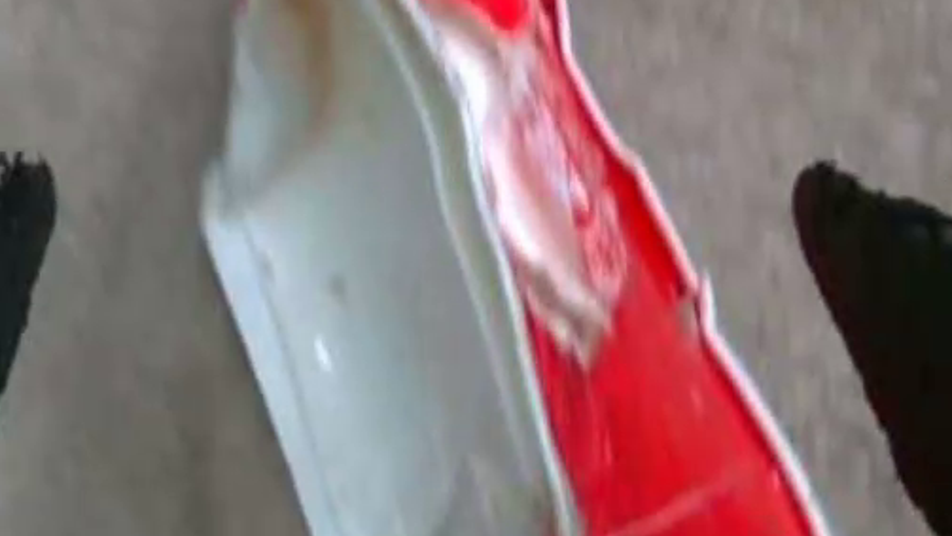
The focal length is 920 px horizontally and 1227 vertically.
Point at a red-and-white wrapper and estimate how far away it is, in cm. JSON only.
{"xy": [517, 309], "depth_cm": 14.7}
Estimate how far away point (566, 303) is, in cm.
15.6
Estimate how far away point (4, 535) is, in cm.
18.1
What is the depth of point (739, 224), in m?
0.219
